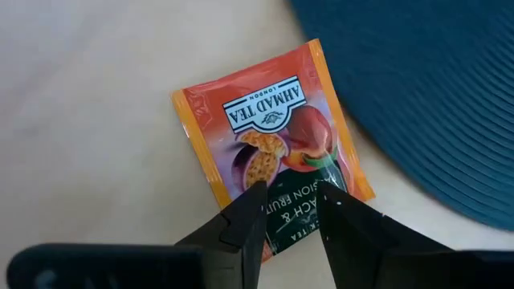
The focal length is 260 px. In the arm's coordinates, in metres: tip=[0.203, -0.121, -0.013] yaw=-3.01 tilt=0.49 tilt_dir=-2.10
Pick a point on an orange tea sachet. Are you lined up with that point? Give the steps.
Orange tea sachet: at (269, 152)
Where the gripper would land: (283, 192)
Error right in the image ~ -0.008 m
Error up in the image ~ 0.016 m
Image right, in the arm's axes = (cos(yaw), sin(yaw)) = (cos(-3.01), sin(-3.01)) = (-0.991, -0.131)
Image up, in the arm's axes = (-sin(yaw), cos(yaw)) = (0.131, -0.991)
Move = error right * image right + error up * image up = -0.008 * (-0.991, -0.131) + 0.016 * (0.131, -0.991) = (0.010, -0.015) m
Goal = tip + move = (0.203, -0.121) + (0.010, -0.015) = (0.213, -0.136) m
Distance to move = sqrt(0.010**2 + (-0.015)**2) = 0.018 m
Lined up (within 0.02 m)? 0.018 < 0.02, so yes
